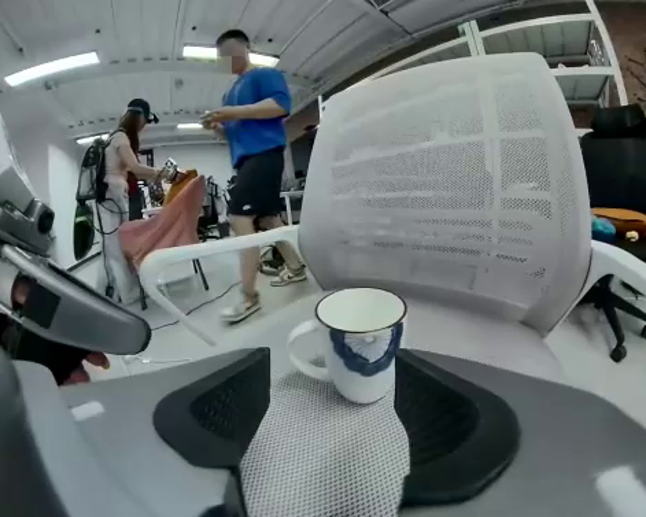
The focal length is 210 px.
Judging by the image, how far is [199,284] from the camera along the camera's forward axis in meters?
1.61

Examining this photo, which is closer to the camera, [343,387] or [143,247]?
[343,387]

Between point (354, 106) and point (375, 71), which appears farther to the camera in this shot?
point (375, 71)

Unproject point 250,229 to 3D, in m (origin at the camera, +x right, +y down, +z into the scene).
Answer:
(-0.384, -0.150, 1.058)

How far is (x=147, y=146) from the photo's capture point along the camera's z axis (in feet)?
13.31

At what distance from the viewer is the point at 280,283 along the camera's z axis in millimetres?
1522

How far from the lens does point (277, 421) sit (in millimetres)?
173

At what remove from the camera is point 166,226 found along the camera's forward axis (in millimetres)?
1250

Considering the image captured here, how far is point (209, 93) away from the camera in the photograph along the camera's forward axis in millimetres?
3077

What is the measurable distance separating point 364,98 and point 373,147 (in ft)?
0.41

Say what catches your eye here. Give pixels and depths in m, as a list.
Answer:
- mug [358,344]: 0.139 m

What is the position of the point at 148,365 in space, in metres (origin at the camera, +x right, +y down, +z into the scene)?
(-0.747, 0.466, 0.691)

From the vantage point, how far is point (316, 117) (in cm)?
342.7

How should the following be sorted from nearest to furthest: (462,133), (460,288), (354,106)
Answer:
(462,133), (460,288), (354,106)

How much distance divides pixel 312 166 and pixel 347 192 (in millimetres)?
97

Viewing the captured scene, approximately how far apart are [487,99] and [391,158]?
178 millimetres

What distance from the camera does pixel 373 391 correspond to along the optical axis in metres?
0.16

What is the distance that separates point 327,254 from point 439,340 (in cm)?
24.7
